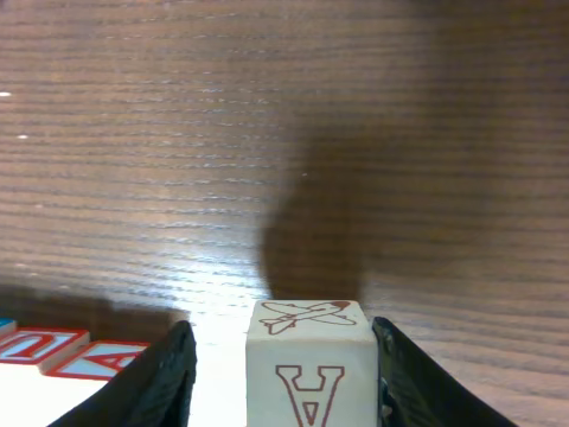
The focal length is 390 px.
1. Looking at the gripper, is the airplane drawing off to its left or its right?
right
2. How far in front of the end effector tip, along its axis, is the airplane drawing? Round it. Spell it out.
one centimetre
